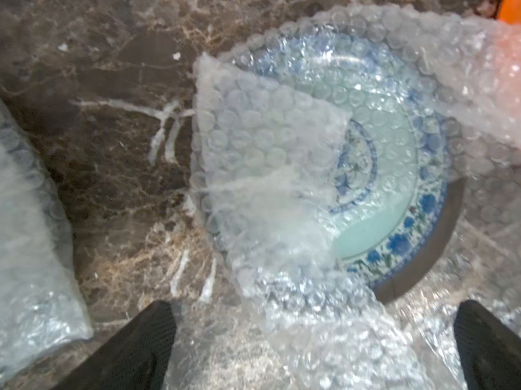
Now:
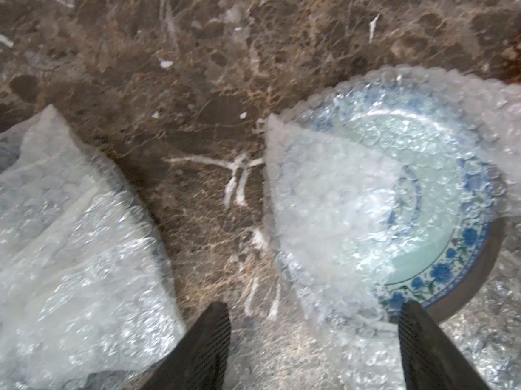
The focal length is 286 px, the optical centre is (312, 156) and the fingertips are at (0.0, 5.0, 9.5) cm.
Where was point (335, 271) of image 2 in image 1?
[278, 242]
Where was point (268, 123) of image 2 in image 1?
[201, 62]
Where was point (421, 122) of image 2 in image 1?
[377, 76]
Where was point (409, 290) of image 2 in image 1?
[364, 264]
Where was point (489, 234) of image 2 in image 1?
[448, 200]
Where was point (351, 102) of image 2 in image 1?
[299, 47]
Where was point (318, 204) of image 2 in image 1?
[259, 162]
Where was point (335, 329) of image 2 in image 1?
[279, 310]
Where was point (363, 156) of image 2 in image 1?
[310, 106]
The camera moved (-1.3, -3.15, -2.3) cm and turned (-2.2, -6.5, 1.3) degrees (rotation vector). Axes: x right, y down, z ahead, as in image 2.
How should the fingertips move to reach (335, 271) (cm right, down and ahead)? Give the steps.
Same point in image 1: (278, 242)
Lens distortion: small
With the camera's turn undone = (278, 242) rotated by (2.2, 6.5, -1.3) degrees = (313, 230)
Shift in y = 230 - 271 = -41 px
Pixels from centre = 230 - 156 = 74 px
Depth = (focal length × move down - pixels from centre × move ahead) / shift = (286 × (-3.15) - 74 × (-2.3)) / (-41) = (-900.9 - (-170.2)) / (-41) = -730.7 / (-41) = 17.8 cm
Right of the camera ≈ 1.4 cm
Down from the camera ≈ 6.7 cm
From the fingertips = (right, down, depth) - fingertips = (1.4, 6.7, 17.8) - (0.0, 5.0, 9.5) = (1.4, 1.7, 8.3) cm
Between the fingers? no
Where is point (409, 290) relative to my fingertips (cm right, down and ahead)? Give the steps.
Same point in image 1: (364, 264)
Lens distortion: small
With the camera's turn undone = (364, 264) rotated by (2.2, 6.5, -1.3) degrees = (400, 253)
Shift in y = 253 - 290 = -37 px
Pixels from centre = 253 - 156 = 97 px
Depth = (focal length × move down - pixels from centre × move ahead) / shift = (286 × (-3.15) - 97 × (-2.3)) / (-37) = (-900.9 - (-223.1)) / (-37) = -677.8 / (-37) = 18.3 cm
Right of the camera ≈ 6.2 cm
Down from the camera ≈ 8.1 cm
From the fingertips = (right, down, depth) - fingertips = (6.2, 8.1, 18.3) - (0.0, 5.0, 9.5) = (6.2, 3.1, 8.8) cm
Between the fingers? no
